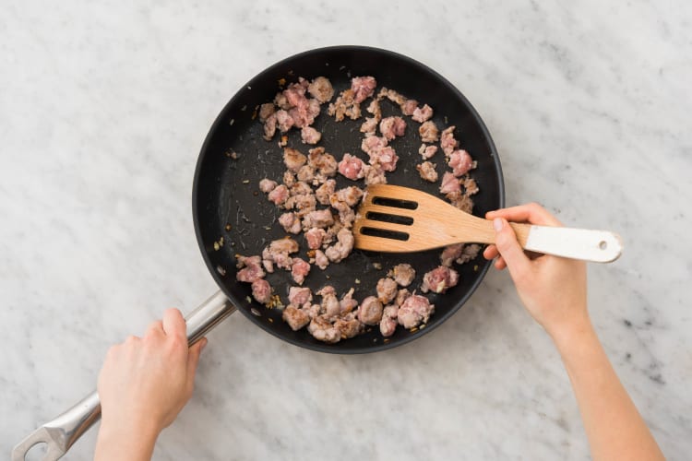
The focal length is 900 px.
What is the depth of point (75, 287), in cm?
89.4
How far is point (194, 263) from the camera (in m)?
0.890
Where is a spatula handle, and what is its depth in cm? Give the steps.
Location: (570, 242)
Opposite edges: (517, 234), (621, 249)
Size in the image = sqrt((621 - 517)^2 + (249 - 234)^2) = 105 px
Real size ≈ 8.2 cm
Depth = focal length * real size / size in the image = 900 * 8.2 / 105 = 70.3 cm
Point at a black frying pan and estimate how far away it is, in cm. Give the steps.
Location: (264, 159)
Opposite edges: (200, 248), (477, 115)
Size in the image = sqrt((477 - 200)^2 + (248 - 115)^2) = 307 px
Real size ≈ 29.8 cm
Depth = focal length * real size / size in the image = 900 * 29.8 / 307 = 87.4 cm
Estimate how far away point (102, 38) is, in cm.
91.5
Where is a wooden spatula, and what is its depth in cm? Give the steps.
Location: (455, 225)
Opposite edges: (357, 214), (621, 249)
Size in the image = sqrt((621 - 357)^2 + (249 - 214)^2) = 266 px
Real size ≈ 24.1 cm
Depth = focal length * real size / size in the image = 900 * 24.1 / 266 = 81.5 cm
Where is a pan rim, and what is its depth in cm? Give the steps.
Location: (206, 150)
Opposite edges: (280, 338), (399, 53)
Size in the image = sqrt((399 - 280)^2 + (338 - 53)^2) = 309 px
Real size ≈ 28.1 cm
Depth = focal length * real size / size in the image = 900 * 28.1 / 309 = 81.8 cm
